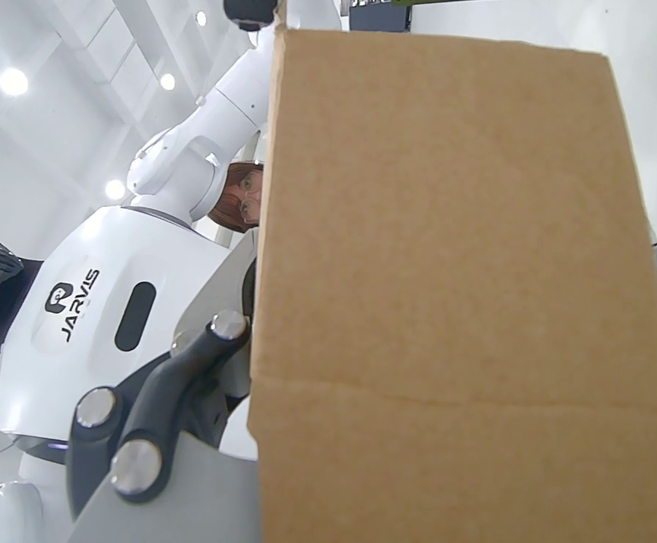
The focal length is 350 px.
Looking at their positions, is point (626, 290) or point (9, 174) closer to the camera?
point (626, 290)

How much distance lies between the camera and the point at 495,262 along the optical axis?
0.218 ft

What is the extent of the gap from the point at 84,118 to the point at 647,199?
5029 mm

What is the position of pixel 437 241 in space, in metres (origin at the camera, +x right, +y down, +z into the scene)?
(0.019, -0.006, 0.065)

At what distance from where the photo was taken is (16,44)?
9.752 feet

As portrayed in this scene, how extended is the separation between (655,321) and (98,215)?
487mm

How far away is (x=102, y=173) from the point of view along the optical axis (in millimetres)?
3931

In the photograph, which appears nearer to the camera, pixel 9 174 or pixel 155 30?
pixel 9 174

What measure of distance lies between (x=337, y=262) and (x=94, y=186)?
16.191ft

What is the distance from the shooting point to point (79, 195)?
3.649 meters

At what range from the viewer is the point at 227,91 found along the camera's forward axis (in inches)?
17.62

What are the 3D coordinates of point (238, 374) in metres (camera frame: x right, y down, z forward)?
(-0.021, 0.023, 0.079)

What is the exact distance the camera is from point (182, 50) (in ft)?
15.346

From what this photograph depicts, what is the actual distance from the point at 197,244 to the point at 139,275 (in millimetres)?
76

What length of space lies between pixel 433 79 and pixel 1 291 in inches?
21.96

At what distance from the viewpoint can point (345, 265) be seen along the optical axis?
0.063m

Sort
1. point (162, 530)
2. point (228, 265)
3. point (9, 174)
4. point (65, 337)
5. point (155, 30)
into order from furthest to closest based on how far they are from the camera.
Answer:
point (155, 30) → point (9, 174) → point (65, 337) → point (228, 265) → point (162, 530)

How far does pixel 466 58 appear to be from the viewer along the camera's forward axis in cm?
7.5

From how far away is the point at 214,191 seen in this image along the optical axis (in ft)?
1.687

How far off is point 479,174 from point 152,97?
17.989 feet

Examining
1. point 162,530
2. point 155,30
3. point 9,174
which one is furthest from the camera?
point 155,30

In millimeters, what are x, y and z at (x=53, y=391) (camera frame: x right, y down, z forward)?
(-255, 114, 300)

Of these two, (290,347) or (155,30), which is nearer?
(290,347)
